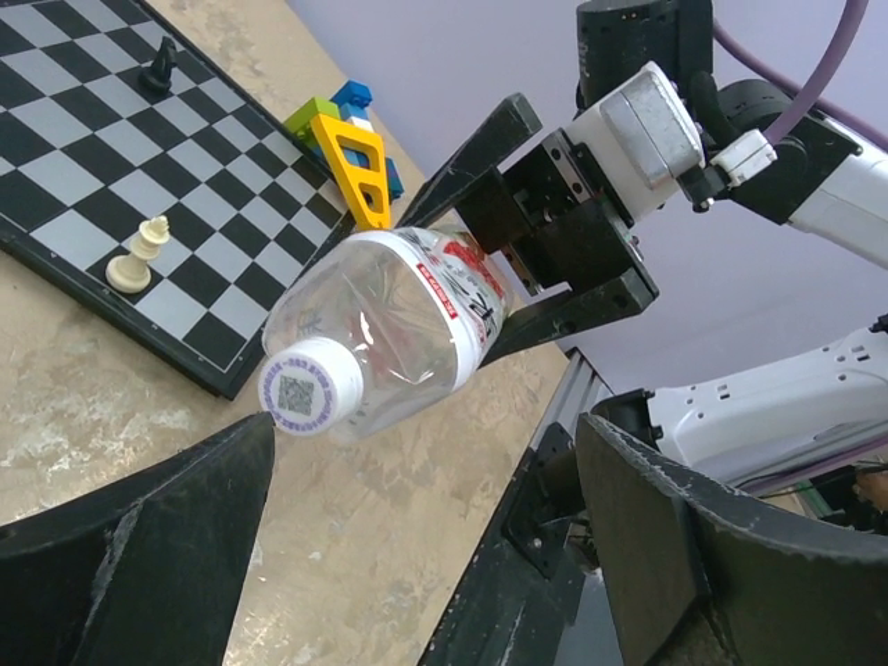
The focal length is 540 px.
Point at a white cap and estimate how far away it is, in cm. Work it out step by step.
Pixel: (312, 380)
Opposite edges: (290, 347), (332, 424)
Size in the image = √((332 − 290)² + (424 − 347)²) = 88 px
Physical size ≈ 2.7 cm
Distance from the camera = focal length × physical size ÷ size in the image = 540 × 2.7 ÷ 88 = 16.6 cm
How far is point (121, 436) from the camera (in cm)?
32.4
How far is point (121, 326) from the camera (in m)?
0.345
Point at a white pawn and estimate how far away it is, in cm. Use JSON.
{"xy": [128, 271], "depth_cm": 34.2}
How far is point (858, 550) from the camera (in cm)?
5.9
